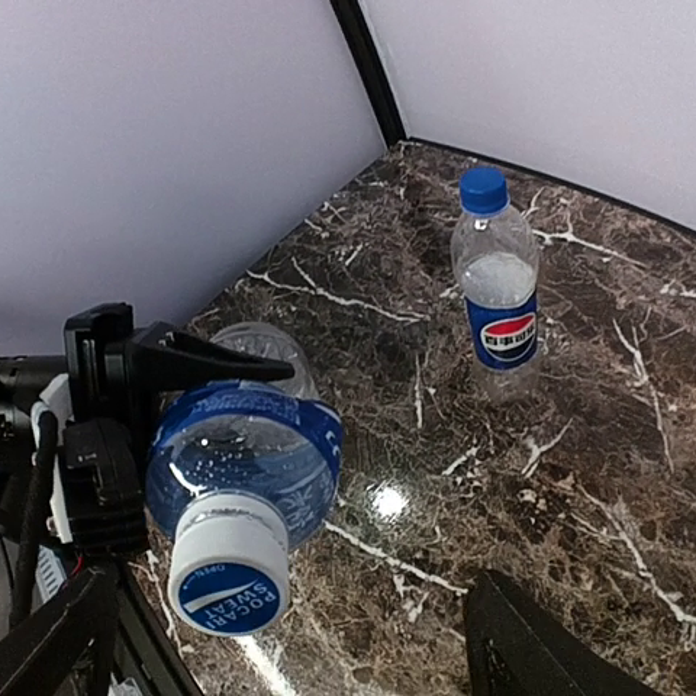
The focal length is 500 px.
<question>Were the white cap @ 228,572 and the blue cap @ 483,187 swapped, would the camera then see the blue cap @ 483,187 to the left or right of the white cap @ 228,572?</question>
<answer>left</answer>
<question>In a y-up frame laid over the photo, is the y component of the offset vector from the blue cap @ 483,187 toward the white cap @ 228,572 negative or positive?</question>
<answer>negative</answer>
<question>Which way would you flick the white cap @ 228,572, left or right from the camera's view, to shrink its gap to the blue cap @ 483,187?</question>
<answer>right</answer>
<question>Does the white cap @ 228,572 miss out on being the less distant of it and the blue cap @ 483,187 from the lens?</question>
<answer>no</answer>
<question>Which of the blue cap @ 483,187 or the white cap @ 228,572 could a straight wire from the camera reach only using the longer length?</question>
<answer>the blue cap</answer>
